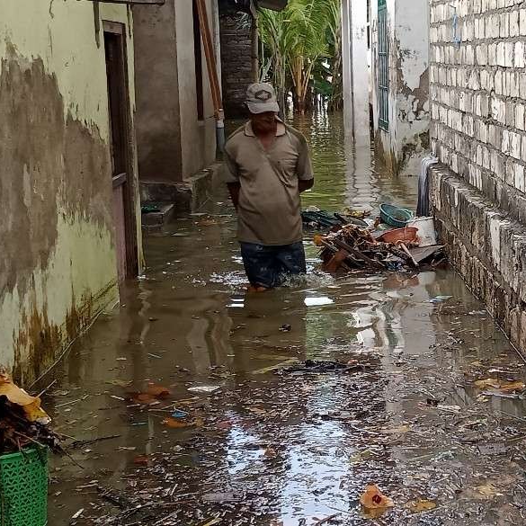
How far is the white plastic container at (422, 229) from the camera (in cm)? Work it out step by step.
Edge pixels: (407, 226), (434, 226)
Physical size ≈ 27.3 cm
Size in pixels = 434 - 407 = 27 px
Focal length ≈ 1050 px
Depth = focal length · physical size / size in pixels = 1050 · 27.3 / 27 = 1061.7 cm
